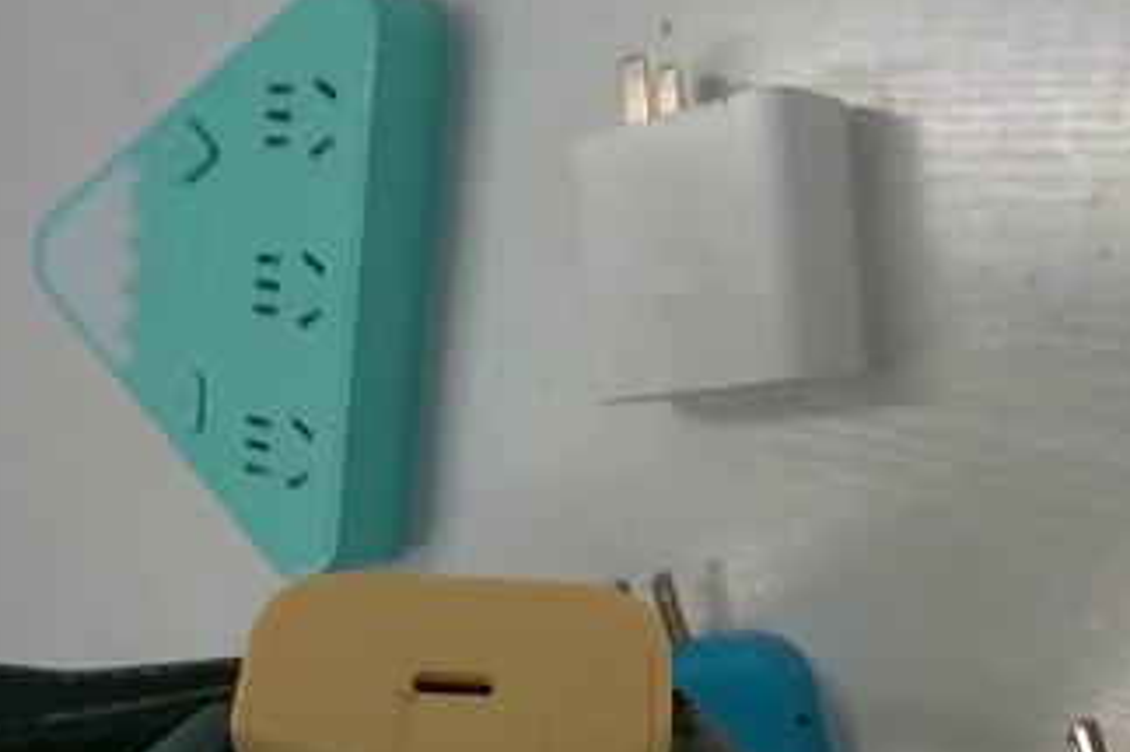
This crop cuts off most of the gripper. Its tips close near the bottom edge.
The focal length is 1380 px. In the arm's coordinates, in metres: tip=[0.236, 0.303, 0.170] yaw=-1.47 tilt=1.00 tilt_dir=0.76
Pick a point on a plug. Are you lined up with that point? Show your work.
Plug: pixel (453, 750)
Where the gripper would land if lowered straight down: (1052, 578)
Error right in the picture ≈ 0.013 m, after correcting for the viewing angle (in raw pixels, the point is left of the landing spot)
Error up in the picture ≈ 0.004 m
Picture right, in the arm's axes = (cos(yaw), sin(yaw)) = (cos(-1.47), sin(-1.47)) = (0.101, -0.995)
Picture up, in the arm's axes = (-sin(yaw), cos(yaw)) = (0.995, 0.101)
Move = error right × picture right + error up × picture up = 0.013 × (0.101, -0.995) + 0.004 × (0.995, 0.101) = (0.005, -0.013) m
Target = tip + move = (0.236, 0.303) + (0.005, -0.013) = (0.241, 0.290) m
Distance to move = √(0.005² + (-0.013)²) = 0.014 m
Lined up (within 0.02 m)? 0.014 < 0.02, so yes
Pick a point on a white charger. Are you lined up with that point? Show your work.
White charger: pixel (722, 253)
Where the gripper would land if lowered straight down: (1052, 578)
Error right in the picture ≈ -0.055 m
Error up in the picture ≈ 0.062 m
Picture right, in the arm's axes = (cos(yaw), sin(yaw)) = (cos(-1.47), sin(-1.47)) = (0.101, -0.995)
Picture up, in the arm's axes = (-sin(yaw), cos(yaw)) = (0.995, 0.101)
Move = error right × picture right + error up × picture up = -0.055 × (0.101, -0.995) + 0.062 × (0.995, 0.101) = (0.056, 0.061) m
Target = tip + move = (0.236, 0.303) + (0.056, 0.061) = (0.292, 0.364) m
Distance to move = √(0.056² + 0.061²) = 0.083 m
Lined up (within 0.02 m)? 0.083 ≥ 0.02, so no
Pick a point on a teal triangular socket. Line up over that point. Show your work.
Teal triangular socket: pixel (267, 264)
Where the gripper would land if lowered straight down: (1052, 578)
Error right in the picture ≈ -0.189 m
Error up in the picture ≈ 0.065 m
Picture right, in the arm's axes = (cos(yaw), sin(yaw)) = (cos(-1.47), sin(-1.47)) = (0.101, -0.995)
Picture up, in the arm's axes = (-sin(yaw), cos(yaw)) = (0.995, 0.101)
Move = error right × picture right + error up × picture up = -0.189 × (0.101, -0.995) + 0.065 × (0.995, 0.101) = (0.046, 0.195) m
Target = tip + move = (0.236, 0.303) + (0.046, 0.195) = (0.282, 0.498) m
Distance to move = √(0.046² + 0.195²) = 0.200 m
Lined up already (within 0.02 m)? 0.200 ≥ 0.02, so no
